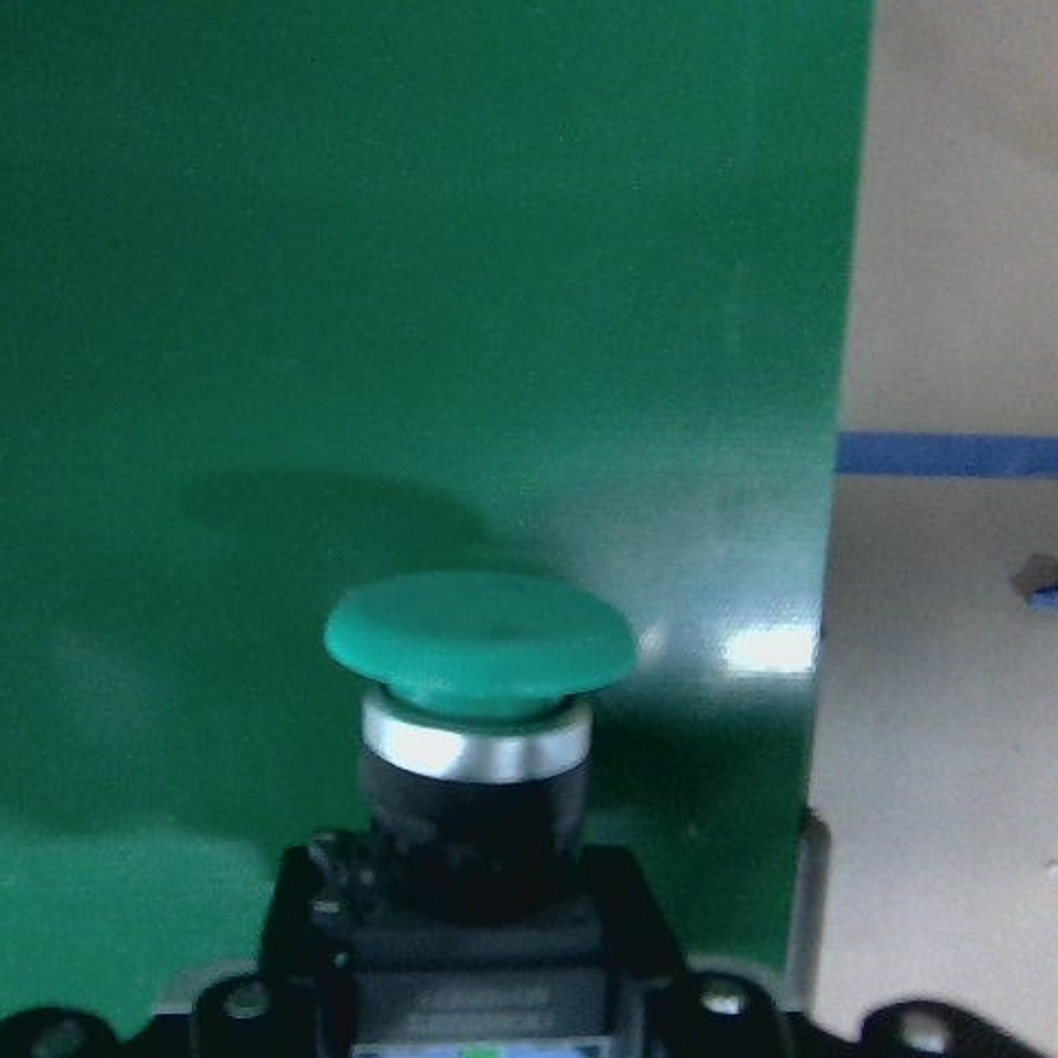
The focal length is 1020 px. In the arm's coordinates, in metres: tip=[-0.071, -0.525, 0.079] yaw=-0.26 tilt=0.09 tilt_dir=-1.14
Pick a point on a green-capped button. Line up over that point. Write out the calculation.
Green-capped button: pixel (481, 649)
Going straight down, the gripper lands at: (465, 899)
Gap right in the picture: about 0.000 m
Gap up in the picture: about 0.046 m
Picture right, in the arm's axes = (cos(yaw), sin(yaw)) = (cos(-0.26), sin(-0.26)) = (0.966, -0.257)
Picture up, in the arm's axes = (-sin(yaw), cos(yaw)) = (0.257, 0.966)
Move = gap right * picture right + gap up * picture up = 0.000 * (0.966, -0.257) + 0.046 * (0.257, 0.966) = (0.012, 0.044) m
Target = tip + move = (-0.071, -0.525) + (0.012, 0.044) = (-0.059, -0.481) m
Distance to move = sqrt(0.012^2 + 0.044^2) = 0.046 m
Already lined up (within 0.02 m)? 0.046 >= 0.02, so no
